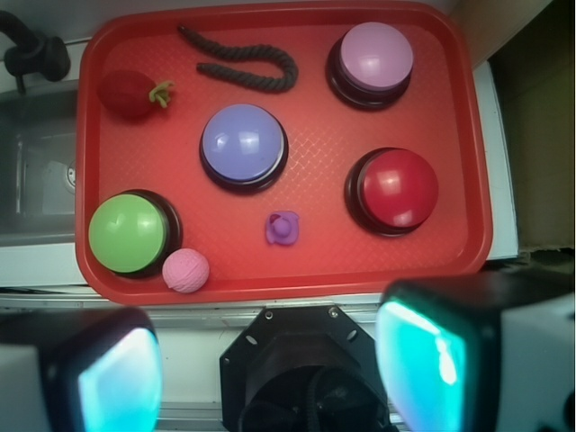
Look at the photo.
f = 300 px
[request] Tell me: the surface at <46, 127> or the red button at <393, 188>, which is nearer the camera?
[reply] the red button at <393, 188>
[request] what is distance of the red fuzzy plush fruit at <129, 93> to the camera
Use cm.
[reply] 26.4 cm
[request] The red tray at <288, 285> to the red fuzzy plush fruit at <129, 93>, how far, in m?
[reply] 0.230 m
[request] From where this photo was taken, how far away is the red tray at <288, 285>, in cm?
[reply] 27.6 cm
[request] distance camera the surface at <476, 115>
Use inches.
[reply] 11.3 in
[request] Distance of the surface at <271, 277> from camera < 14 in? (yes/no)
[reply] yes
